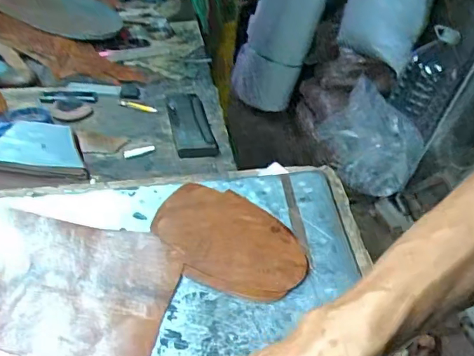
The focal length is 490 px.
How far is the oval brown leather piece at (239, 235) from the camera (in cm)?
50.7
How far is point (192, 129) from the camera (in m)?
0.701
